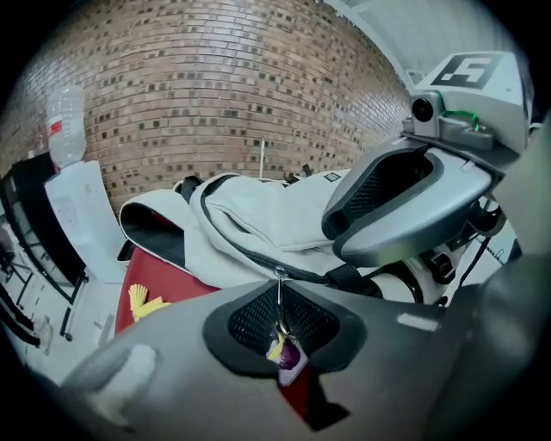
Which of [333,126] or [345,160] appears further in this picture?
[345,160]

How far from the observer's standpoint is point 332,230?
0.300ft

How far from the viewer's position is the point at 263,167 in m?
1.006

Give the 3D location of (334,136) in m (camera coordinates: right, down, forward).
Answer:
(0.553, -0.786, 1.095)

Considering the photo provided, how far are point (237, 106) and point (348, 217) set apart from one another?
98.9cm

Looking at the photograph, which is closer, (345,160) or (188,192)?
(188,192)

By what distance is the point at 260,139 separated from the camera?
870 millimetres

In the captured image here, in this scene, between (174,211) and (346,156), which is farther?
(346,156)

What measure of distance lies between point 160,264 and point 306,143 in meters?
1.216

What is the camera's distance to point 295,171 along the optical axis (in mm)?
1149

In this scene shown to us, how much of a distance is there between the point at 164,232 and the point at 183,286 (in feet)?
0.301

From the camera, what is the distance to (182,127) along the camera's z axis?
0.612 meters

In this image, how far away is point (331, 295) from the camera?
75 mm

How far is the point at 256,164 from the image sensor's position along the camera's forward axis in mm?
970

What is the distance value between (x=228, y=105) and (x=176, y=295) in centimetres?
99.4

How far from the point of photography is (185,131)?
0.634 metres

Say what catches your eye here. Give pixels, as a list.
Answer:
- purple-and-yellow charm (287,353)

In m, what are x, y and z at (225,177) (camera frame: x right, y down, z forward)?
(-0.106, -0.080, 0.251)
